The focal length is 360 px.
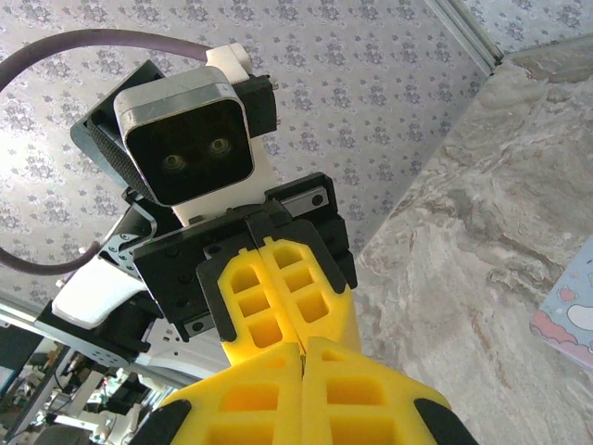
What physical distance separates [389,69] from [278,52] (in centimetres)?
25.1

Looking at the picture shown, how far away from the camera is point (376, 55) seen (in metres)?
0.78

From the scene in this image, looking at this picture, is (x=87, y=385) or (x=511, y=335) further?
(x=87, y=385)

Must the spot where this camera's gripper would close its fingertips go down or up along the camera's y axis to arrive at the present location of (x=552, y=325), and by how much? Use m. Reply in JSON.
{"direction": "down", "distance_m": 0.064}

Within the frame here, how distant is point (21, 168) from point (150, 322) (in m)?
0.43

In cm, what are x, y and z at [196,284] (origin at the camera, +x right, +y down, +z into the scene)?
(-4.8, 2.9, 17.2)

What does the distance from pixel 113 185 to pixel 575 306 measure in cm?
73.8

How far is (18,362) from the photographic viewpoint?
80.8 centimetres

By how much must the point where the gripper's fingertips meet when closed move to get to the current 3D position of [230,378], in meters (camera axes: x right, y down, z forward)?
(-0.015, -0.004, -0.021)

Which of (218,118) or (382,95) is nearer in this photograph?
(218,118)

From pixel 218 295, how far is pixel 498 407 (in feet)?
1.39

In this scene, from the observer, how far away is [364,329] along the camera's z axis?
0.66 m

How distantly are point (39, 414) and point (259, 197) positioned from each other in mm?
954

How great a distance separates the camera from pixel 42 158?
657mm

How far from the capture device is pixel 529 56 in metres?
0.72

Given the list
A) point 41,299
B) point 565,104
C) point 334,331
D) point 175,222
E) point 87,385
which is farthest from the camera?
point 87,385

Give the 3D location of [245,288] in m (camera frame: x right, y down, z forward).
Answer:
(-0.021, 0.027, 0.147)

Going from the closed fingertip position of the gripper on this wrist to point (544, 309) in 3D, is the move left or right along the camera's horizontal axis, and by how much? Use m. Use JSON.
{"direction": "right", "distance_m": 0.246}

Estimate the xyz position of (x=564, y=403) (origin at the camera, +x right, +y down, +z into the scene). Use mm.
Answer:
(273, 185, 367)

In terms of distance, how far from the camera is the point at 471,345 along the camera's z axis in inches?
18.98

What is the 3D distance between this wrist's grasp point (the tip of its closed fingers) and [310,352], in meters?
0.01

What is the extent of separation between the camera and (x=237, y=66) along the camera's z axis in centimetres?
13.9

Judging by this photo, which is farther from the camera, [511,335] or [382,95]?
[382,95]

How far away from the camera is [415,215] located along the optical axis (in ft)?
2.38

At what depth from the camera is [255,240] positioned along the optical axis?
0.504 ft

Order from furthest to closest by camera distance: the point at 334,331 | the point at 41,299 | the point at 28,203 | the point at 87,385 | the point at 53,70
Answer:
1. the point at 87,385
2. the point at 41,299
3. the point at 28,203
4. the point at 53,70
5. the point at 334,331

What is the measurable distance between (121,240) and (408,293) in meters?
0.49
